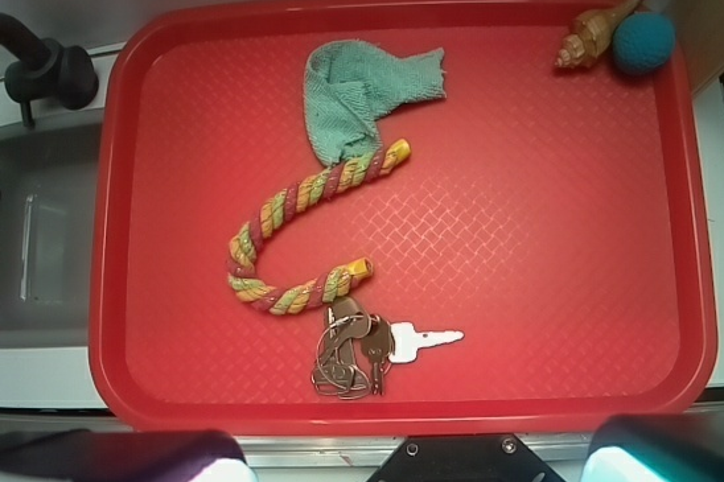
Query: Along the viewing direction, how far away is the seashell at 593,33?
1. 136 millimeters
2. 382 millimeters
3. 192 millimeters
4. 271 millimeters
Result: 4.
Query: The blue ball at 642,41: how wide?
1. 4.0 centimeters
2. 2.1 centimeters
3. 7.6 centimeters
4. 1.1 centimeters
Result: 1.
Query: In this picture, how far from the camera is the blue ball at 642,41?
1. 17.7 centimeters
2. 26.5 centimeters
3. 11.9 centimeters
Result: 2.
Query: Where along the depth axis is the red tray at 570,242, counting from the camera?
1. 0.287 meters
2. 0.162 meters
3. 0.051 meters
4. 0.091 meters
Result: 1.
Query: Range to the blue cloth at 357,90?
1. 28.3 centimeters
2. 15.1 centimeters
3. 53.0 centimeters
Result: 1.
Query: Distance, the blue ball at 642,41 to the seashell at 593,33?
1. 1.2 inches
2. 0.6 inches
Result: 1.
